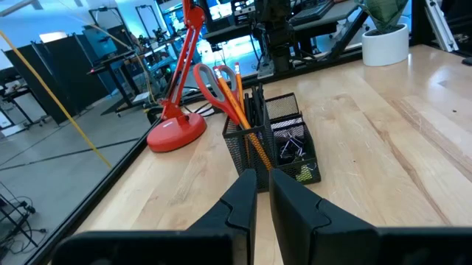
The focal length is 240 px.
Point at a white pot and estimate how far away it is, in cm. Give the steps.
Position in the image: (384, 47)
Opposite edges: (383, 35), (389, 64)
Apparent size = sqrt((389 - 383)^2 + (64 - 35)^2) = 30 px
Actual size ≈ 7.1 cm
Depth = focal length * actual size / apparent size = 240 * 7.1 / 30 = 56.8 cm
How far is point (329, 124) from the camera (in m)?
0.424
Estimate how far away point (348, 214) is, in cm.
6.3
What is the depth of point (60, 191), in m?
2.382
